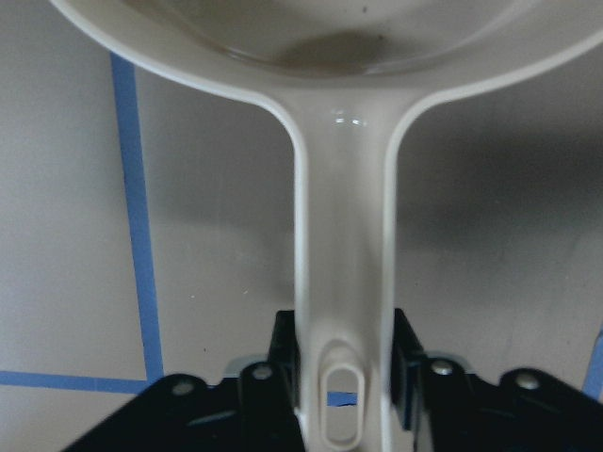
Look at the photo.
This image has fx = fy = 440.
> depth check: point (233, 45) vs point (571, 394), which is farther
Probably point (233, 45).
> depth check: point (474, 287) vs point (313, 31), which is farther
Probably point (474, 287).
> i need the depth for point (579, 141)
Roughly 19.3 cm.
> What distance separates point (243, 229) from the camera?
Roughly 21.3 cm from the viewpoint.
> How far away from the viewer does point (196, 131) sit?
The camera is 19.7 cm from point (196, 131).
